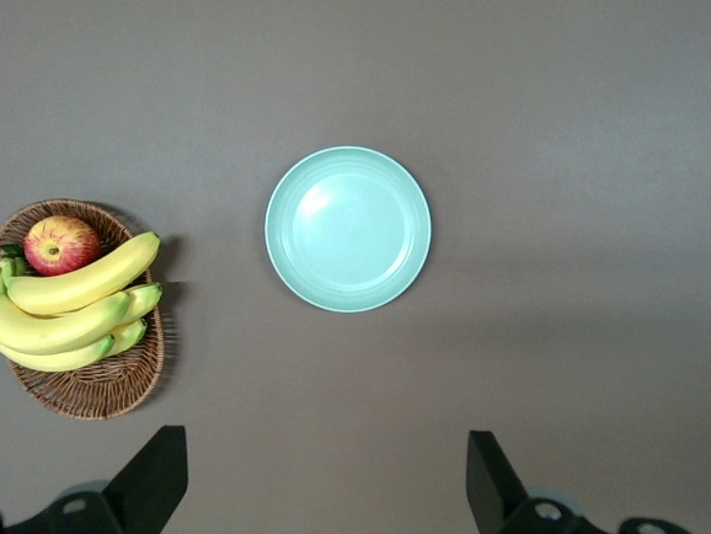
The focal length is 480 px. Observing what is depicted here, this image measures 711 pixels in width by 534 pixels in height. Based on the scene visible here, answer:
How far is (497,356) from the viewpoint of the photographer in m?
0.610

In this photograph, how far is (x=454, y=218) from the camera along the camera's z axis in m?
0.590

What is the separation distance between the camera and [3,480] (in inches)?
25.57

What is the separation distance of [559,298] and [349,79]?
0.374 metres

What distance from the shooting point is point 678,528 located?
97 millimetres

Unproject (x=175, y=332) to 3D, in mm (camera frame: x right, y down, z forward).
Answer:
(-234, 86, 616)

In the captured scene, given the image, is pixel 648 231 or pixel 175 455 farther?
pixel 648 231

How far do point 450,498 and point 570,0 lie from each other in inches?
25.26

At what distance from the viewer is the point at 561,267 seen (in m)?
0.594

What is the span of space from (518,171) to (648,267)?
206 mm

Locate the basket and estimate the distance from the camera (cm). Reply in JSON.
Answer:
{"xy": [96, 389], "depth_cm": 61.6}

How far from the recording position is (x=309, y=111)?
578 millimetres

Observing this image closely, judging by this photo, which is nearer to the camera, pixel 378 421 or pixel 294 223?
pixel 294 223

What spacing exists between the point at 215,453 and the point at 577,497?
0.492 m

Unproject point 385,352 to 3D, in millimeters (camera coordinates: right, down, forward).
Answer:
(39, 110, 613)

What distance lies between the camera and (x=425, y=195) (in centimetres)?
58.7

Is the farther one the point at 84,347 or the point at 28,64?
the point at 28,64

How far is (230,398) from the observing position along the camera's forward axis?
0.625 meters
